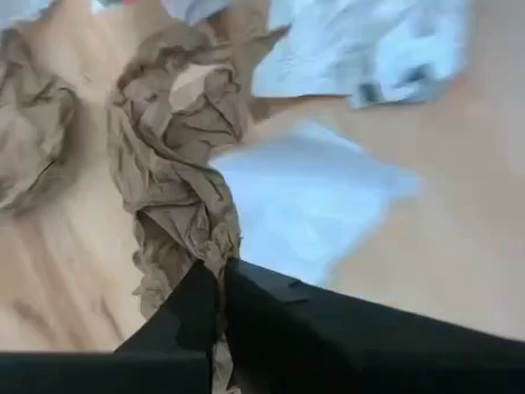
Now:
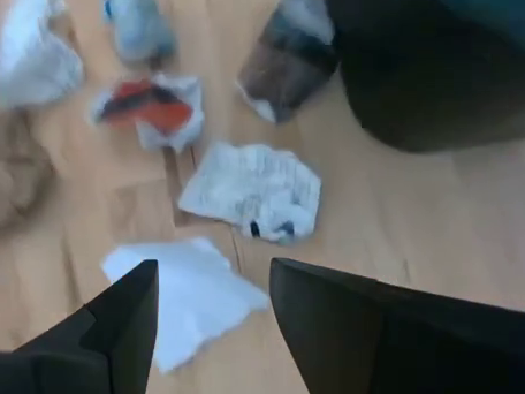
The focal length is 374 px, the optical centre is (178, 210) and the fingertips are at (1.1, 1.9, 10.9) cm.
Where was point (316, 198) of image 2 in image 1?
[459, 14]
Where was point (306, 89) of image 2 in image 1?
out of view
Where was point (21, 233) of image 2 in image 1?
[66, 188]
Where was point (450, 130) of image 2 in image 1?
out of view
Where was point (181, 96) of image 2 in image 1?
out of view
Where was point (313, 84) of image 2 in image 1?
out of view
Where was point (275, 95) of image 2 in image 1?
out of view
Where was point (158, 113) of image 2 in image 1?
out of view
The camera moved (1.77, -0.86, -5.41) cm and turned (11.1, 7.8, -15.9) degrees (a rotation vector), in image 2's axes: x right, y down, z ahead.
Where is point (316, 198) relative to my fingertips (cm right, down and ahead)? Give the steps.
Same point in image 1: (459, 14)
Lens distortion: small
Without the rotation = (459, 14) rotated by (-11.1, -7.8, 15.9) degrees = (401, 175)
Disparity in x = 401 - 316 = 85 px
Pixels from centre = 401 - 178 = 223 px
Depth = (focal length * move right - pixels from centre * move ahead) / disparity = (374 * 1.77 - 223 * (-5.41)) / 85 = (661.98 - (-1206.43)) / 85 = 1868.41 / 85 = 22.0 cm
Right of the camera = (x - centre x) * depth / focal length = (316 - 178) * 22.0 / 374 = 8.1 cm
Down from the camera = (y - centre y) * depth / focal length = (198 - 210) * 22.0 / 374 = -0.7 cm
Offset = (right, down, depth) - fingertips = (8.1, -0.7, 22.0) - (1.1, 1.9, 10.9) = (7.0, -2.6, 11.1) cm
Is that point where the fingertips would close? no
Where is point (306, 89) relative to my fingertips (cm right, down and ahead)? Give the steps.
Same point in image 1: out of view, so can't triangulate
Depth ≈ 22.6 cm
Right of the camera = (x - centre x) * depth / focal length = (306 - 178) * 22.6 / 374 = 7.7 cm
Down from the camera = (y - centre y) * depth / focal length = (89 - 210) * 22.6 / 374 = -7.3 cm
Offset = (right, down, depth) - fingertips = (7.7, -7.3, 22.6) - (1.1, 1.9, 10.9) = (6.6, -9.2, 11.7) cm
Is that point where the fingertips would close? no
